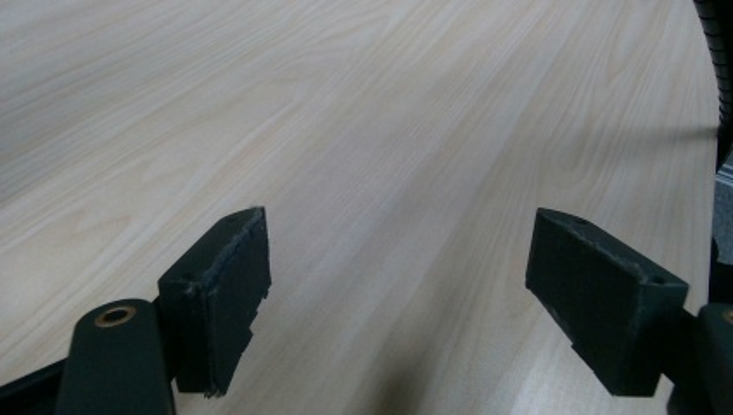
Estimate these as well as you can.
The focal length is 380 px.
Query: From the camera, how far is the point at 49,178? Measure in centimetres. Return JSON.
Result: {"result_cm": 18.8}
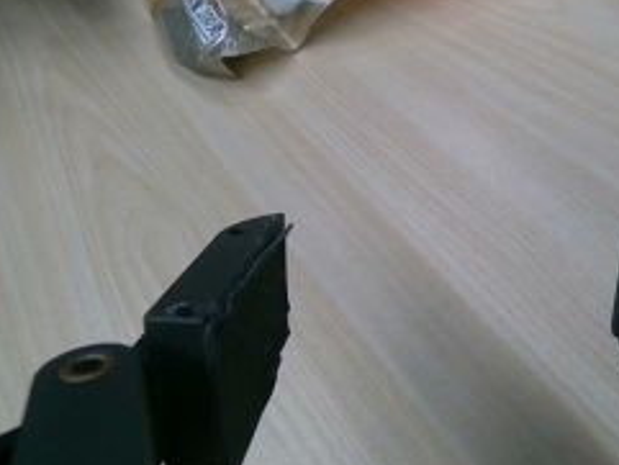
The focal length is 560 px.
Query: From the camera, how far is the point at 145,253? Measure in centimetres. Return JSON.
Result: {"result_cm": 20.2}
